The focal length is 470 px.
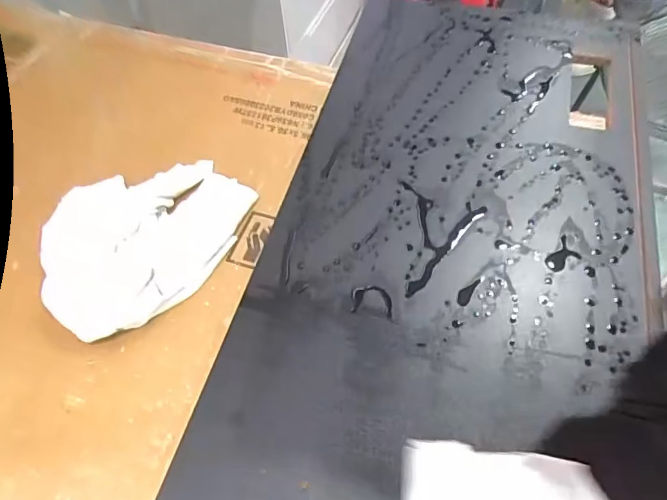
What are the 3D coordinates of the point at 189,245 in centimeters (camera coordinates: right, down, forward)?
(-14.2, -0.4, 47.0)

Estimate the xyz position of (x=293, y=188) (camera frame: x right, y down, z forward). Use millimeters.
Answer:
(-43, -66, 508)

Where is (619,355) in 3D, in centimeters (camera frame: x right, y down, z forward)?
(23.5, 8.6, 38.9)

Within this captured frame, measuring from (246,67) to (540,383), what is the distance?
0.51m

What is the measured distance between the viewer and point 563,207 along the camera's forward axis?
47.2 cm

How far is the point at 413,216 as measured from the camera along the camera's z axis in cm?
47.4

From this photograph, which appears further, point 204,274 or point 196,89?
point 196,89

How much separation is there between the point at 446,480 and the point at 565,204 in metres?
0.29

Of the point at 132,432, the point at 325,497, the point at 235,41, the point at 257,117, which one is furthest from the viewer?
the point at 235,41

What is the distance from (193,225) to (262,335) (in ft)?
0.48

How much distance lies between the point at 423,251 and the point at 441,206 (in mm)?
57

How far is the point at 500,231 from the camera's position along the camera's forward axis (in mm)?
461

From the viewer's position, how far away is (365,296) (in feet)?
1.42

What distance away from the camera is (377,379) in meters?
0.39

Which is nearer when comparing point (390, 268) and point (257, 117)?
point (390, 268)

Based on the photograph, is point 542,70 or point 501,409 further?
point 542,70

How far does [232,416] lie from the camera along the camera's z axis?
0.38 m

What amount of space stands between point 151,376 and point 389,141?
34.5 centimetres

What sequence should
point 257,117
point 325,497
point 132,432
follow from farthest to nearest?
point 257,117
point 132,432
point 325,497

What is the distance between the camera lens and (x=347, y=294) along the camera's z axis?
1.426 ft

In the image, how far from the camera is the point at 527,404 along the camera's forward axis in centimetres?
37.2

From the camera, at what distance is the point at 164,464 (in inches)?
14.71

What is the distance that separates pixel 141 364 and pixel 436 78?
46.3cm
